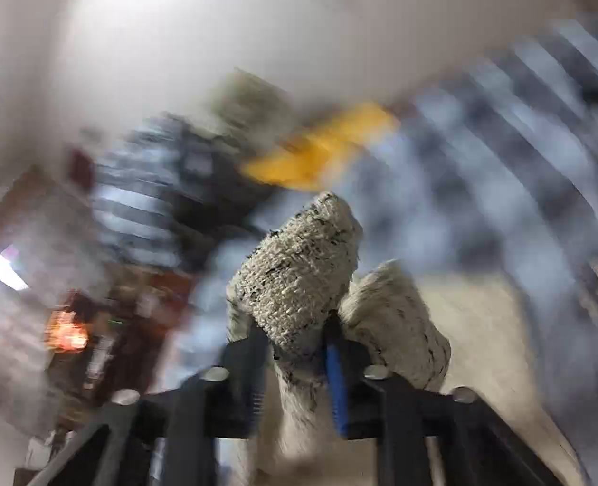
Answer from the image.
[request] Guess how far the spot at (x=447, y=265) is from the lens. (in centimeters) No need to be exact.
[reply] 47
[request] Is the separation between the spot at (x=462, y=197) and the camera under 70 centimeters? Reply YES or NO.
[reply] YES
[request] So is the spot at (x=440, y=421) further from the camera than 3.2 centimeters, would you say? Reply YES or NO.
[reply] YES
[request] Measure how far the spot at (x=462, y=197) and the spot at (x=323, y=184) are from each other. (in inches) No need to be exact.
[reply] 18
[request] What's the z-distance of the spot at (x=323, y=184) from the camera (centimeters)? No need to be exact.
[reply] 89
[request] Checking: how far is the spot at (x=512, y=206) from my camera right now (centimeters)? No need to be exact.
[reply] 43
